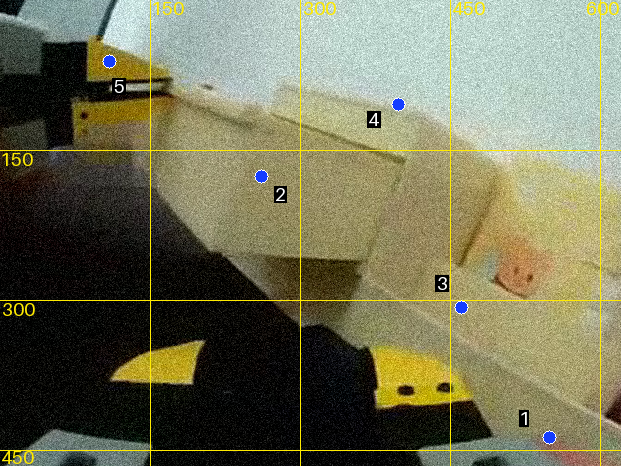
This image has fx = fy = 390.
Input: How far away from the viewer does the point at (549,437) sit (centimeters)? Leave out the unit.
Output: 12.9
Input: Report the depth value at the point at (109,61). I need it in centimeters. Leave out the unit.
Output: 15.4
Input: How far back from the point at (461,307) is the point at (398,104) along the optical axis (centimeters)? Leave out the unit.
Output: 21.9
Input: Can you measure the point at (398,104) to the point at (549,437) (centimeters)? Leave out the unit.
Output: 41.1
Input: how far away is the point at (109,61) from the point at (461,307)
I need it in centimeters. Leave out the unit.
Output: 24.5
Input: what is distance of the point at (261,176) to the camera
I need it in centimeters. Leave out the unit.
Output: 14.5
